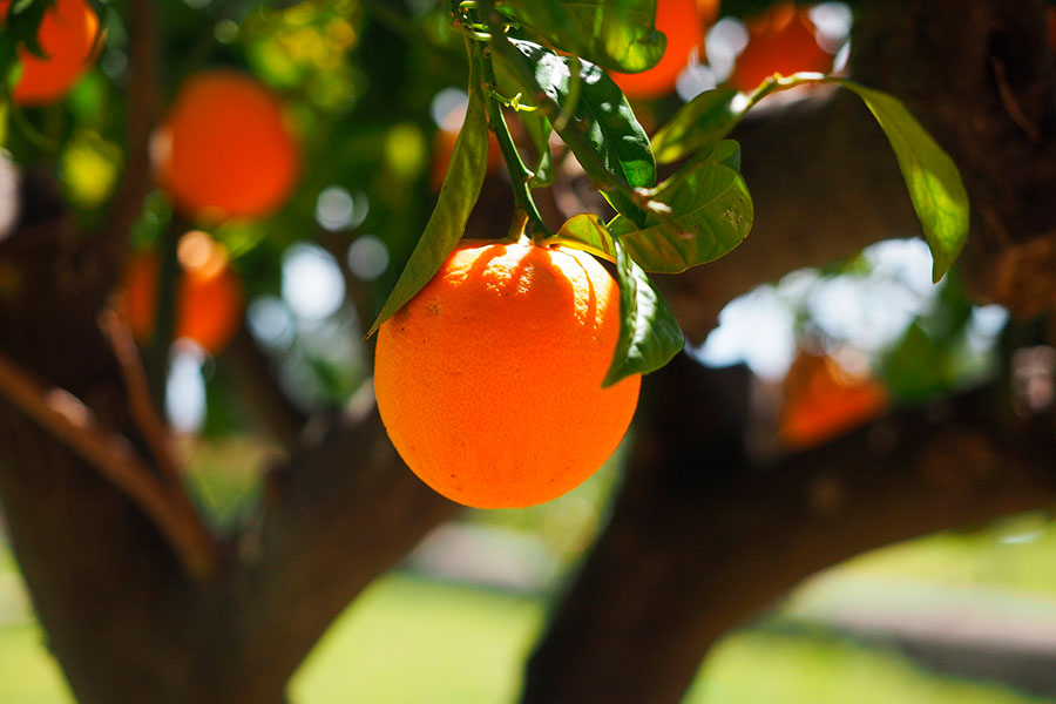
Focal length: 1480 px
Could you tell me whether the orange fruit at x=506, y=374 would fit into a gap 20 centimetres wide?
Yep.

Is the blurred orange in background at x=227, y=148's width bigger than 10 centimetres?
Nope.

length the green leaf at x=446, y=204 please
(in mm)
I make the green leaf at x=446, y=204 about 75 millimetres.

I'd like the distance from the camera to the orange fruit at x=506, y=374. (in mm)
Approximately 378 millimetres.

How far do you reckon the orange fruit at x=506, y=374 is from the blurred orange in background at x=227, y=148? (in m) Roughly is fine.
Best guess: 0.50 metres.

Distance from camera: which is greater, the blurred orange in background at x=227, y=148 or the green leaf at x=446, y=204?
The blurred orange in background is deeper.

